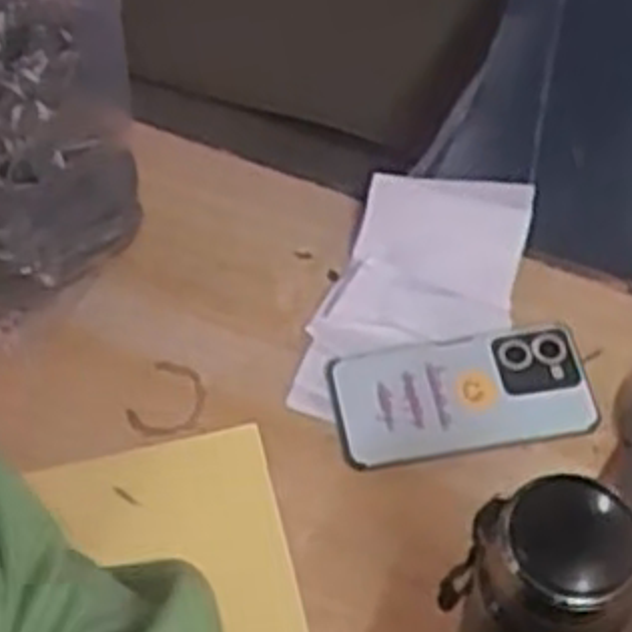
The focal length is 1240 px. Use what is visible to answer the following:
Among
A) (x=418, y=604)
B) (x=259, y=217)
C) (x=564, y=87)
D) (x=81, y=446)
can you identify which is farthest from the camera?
(x=564, y=87)

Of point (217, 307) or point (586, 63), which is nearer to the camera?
point (217, 307)

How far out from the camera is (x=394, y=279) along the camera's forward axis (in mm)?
896

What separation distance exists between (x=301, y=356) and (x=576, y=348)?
7.33 inches

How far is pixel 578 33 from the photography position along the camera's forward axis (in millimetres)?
1265

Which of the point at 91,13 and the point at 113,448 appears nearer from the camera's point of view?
the point at 91,13

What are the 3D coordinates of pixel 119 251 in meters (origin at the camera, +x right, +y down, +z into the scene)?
(-0.148, -0.048, 0.925)

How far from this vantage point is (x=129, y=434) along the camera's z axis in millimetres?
849

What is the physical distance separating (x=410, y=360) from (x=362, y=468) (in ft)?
0.279

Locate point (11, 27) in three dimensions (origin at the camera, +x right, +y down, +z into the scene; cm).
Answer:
(-19.3, -18.3, 77.5)

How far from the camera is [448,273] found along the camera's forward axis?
899mm

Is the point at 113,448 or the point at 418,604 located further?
the point at 113,448

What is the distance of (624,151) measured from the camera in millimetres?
1214

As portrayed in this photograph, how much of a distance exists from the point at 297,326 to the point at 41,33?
0.268m

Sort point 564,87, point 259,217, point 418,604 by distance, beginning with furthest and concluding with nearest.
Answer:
1. point 564,87
2. point 259,217
3. point 418,604

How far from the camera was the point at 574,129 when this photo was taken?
120.5 centimetres

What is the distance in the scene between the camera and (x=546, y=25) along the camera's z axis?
131.3 cm

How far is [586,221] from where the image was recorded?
1.178 metres

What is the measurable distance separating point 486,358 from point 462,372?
21mm

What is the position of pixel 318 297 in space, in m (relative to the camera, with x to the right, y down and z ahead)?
(0.001, -0.013, 0.902)

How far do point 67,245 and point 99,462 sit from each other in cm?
15.6

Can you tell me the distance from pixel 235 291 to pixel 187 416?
10.9cm

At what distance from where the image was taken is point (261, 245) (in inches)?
36.78
